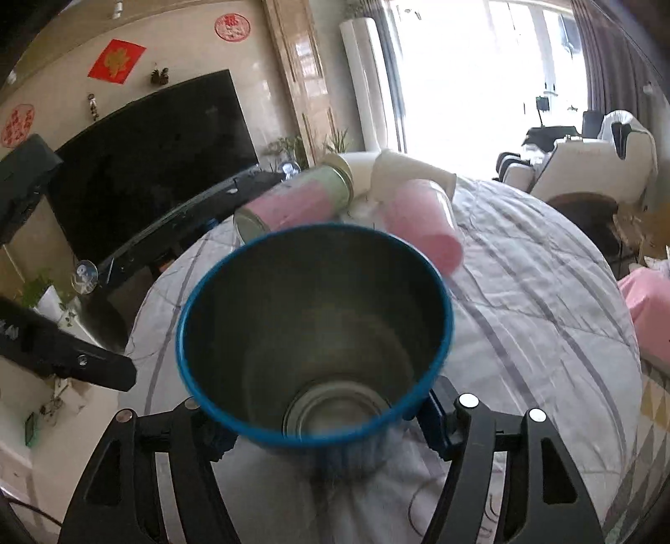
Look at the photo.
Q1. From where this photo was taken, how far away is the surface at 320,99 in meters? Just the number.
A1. 1.939

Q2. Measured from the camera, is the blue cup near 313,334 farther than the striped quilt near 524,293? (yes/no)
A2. no

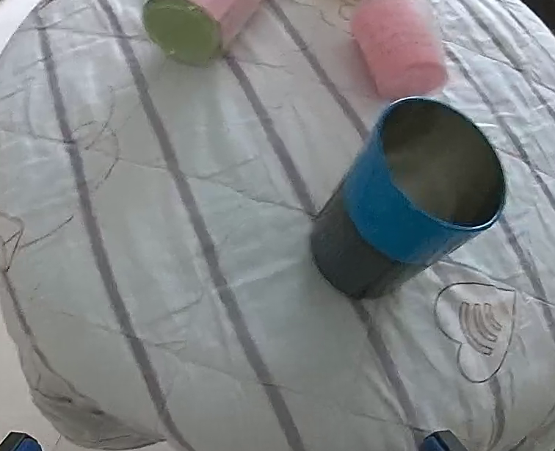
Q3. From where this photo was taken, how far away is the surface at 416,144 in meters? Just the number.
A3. 0.203

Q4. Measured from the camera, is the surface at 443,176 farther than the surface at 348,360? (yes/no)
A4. no

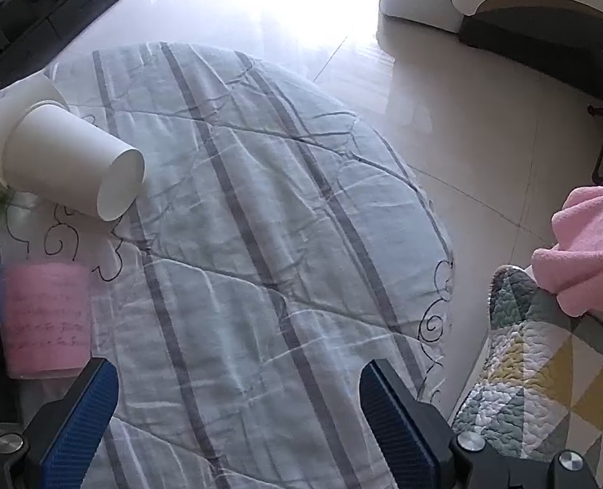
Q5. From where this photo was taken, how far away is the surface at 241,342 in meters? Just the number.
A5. 0.223

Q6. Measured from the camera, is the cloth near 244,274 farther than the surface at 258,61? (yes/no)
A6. no

